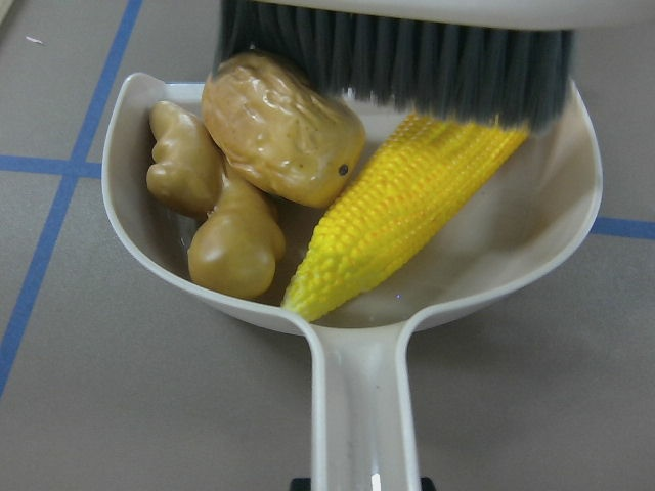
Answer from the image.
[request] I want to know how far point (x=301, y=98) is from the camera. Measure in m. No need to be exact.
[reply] 0.20m
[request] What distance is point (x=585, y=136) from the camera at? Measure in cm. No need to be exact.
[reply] 21cm
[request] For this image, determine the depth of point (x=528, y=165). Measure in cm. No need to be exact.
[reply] 24cm
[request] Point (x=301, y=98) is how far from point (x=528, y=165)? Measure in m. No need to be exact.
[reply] 0.12m
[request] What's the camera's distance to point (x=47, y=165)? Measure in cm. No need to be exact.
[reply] 28cm
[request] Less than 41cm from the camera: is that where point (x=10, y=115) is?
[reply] yes
